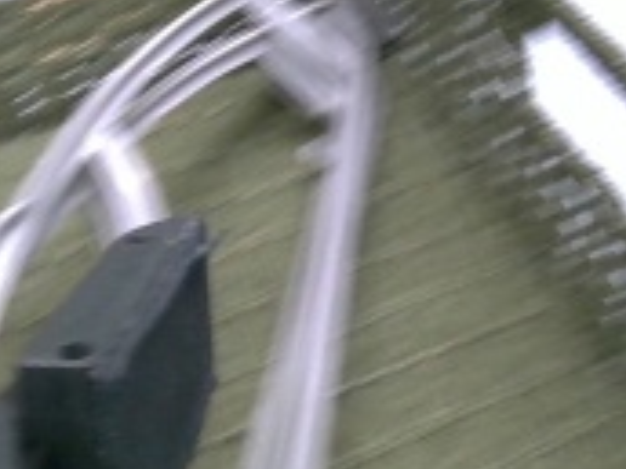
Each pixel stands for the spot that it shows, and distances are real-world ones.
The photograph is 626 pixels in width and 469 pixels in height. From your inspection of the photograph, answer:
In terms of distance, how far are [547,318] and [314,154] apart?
0.115m

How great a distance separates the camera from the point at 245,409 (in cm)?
26.6

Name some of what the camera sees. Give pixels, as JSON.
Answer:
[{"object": "grey hangers", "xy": [314, 267]}]

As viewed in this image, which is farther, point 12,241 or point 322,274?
point 322,274

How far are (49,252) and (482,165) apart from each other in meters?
0.173

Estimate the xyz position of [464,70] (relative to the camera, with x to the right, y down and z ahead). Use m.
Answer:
(0.057, -0.062, 0.294)

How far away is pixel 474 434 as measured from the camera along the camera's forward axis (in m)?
0.252

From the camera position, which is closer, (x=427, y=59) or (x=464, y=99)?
(x=464, y=99)

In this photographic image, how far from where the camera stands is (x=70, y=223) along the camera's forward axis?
0.322 m

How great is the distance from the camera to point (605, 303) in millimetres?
250

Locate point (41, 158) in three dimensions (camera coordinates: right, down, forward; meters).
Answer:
(-0.117, -0.033, 0.348)

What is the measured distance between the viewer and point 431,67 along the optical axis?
12.75 inches

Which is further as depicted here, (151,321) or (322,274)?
(322,274)

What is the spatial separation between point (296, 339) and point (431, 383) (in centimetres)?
4.9

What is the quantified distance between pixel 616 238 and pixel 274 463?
12.6 centimetres

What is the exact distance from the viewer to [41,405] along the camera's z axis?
2.82 inches

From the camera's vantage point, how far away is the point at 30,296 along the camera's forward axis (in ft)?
0.994

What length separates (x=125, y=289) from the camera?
8.5 cm
